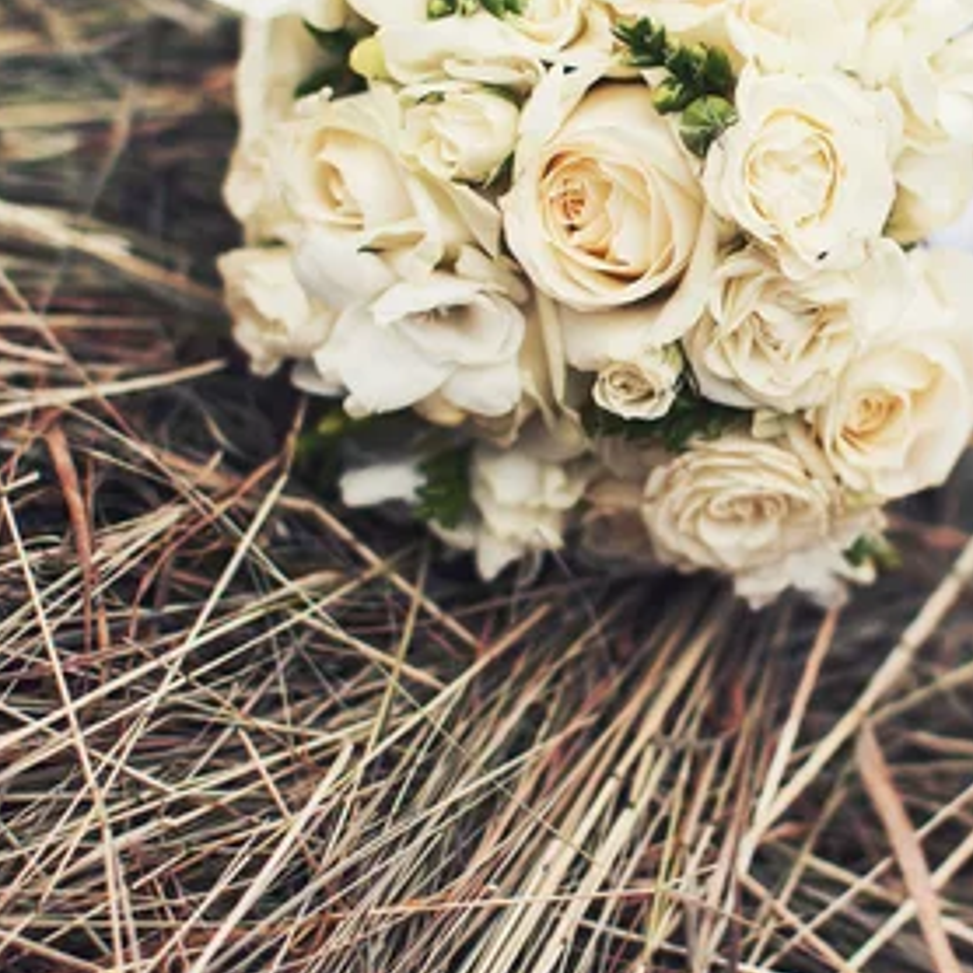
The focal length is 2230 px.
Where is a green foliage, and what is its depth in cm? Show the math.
Location: (684, 82)
Edges: (631, 22), (726, 127)
Size in the image = sqrt((726 - 631)**2 + (127 - 22)**2) = 142 px
Actual size ~ 3.2 cm
Depth = focal length * actual size / size in the image = 2230 * 3.2 / 142 = 50.3 cm
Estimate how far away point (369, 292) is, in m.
0.52
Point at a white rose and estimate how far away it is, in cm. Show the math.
Location: (607, 218)
Edges: (572, 75), (638, 351)
Size in the image = sqrt((638 - 572)**2 + (351 - 75)**2) = 284 px
Actual size ~ 6.4 cm
Depth = focal length * actual size / size in the image = 2230 * 6.4 / 284 = 50.3 cm
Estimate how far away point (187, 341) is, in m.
0.61
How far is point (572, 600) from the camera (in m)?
0.61
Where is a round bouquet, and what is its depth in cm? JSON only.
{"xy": [621, 155], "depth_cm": 49.9}
